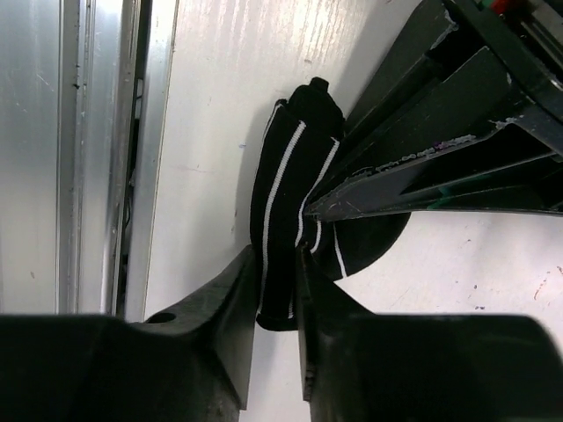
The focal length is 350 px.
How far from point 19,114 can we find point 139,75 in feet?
0.143

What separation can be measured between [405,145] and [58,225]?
13.3 cm

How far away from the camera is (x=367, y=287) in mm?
177

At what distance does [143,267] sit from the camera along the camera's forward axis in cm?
15.1

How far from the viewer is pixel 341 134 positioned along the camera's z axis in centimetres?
12.9

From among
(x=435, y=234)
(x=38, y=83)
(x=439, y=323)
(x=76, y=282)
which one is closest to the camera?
(x=439, y=323)

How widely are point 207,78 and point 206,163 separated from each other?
0.032 meters

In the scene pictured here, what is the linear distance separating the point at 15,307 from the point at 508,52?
0.194 meters

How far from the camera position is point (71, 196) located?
133 millimetres

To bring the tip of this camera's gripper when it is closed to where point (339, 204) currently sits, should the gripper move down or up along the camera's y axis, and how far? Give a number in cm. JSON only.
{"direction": "up", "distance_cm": 2.0}

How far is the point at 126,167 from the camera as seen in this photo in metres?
0.134

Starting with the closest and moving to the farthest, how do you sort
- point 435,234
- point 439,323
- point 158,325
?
point 439,323
point 158,325
point 435,234

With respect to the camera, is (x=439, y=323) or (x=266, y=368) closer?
(x=439, y=323)

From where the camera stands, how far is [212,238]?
0.152 m

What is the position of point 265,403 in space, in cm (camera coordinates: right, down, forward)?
(-1.3, 10.9, 19.2)

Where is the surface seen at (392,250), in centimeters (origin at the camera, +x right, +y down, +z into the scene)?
(5.2, 2.0, 17.2)

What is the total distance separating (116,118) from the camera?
12.7 centimetres

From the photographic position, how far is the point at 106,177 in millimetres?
134

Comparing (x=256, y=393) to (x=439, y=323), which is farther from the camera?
(x=256, y=393)

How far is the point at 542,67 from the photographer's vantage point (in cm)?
7.3

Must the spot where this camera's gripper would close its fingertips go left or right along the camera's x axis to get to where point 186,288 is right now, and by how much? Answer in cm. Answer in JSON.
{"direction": "left", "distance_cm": 4.1}

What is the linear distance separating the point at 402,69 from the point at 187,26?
7.6 centimetres

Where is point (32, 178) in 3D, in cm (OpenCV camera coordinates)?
(-9.6, -1.2, 12.8)

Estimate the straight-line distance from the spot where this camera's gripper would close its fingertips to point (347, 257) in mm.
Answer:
33

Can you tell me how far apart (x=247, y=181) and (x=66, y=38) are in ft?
0.262

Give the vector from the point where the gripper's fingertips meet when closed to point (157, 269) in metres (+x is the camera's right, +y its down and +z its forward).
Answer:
(-0.052, 0.008, 0.003)
